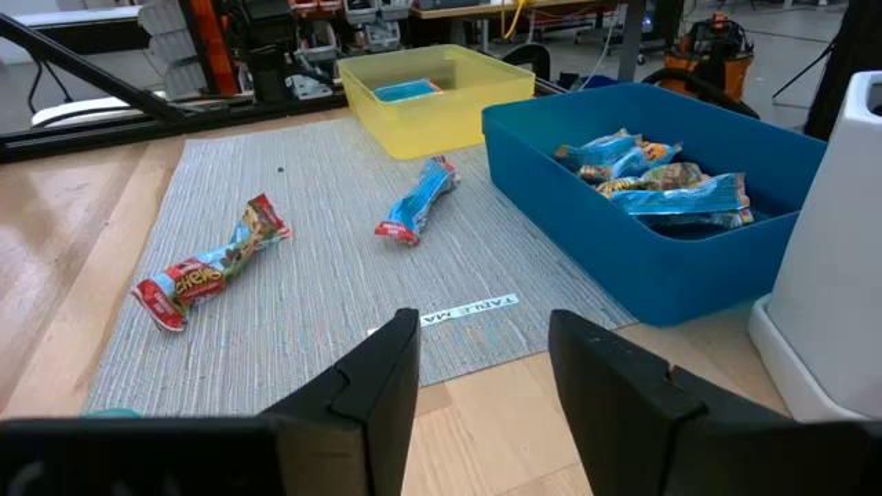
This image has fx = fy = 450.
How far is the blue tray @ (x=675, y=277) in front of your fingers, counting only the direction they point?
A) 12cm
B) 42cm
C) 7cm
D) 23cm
A
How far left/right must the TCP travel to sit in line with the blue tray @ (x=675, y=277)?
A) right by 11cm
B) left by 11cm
A
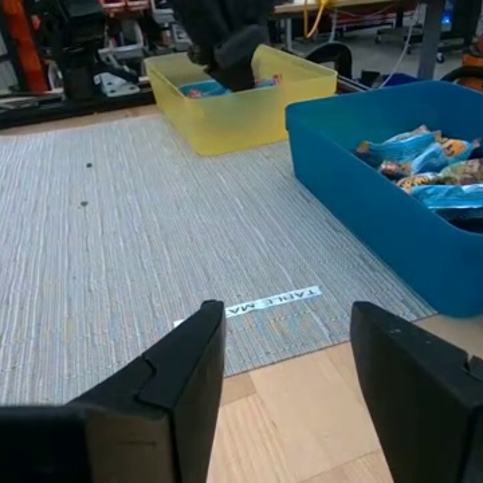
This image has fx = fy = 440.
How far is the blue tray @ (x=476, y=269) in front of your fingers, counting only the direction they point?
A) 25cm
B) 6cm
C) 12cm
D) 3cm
C
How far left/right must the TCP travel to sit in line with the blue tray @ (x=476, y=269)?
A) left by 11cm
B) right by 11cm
B
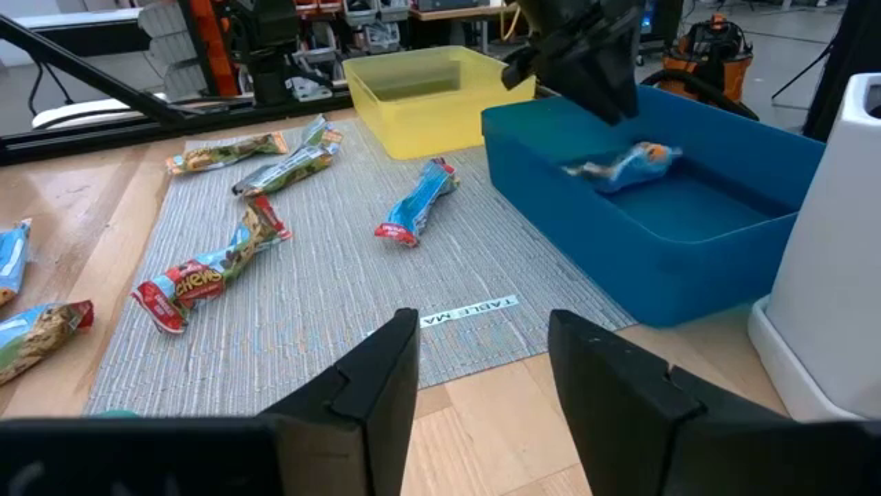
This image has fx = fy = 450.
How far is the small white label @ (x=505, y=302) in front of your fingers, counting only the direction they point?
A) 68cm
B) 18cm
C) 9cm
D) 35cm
B
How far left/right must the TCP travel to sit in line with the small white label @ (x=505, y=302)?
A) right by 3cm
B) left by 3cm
A
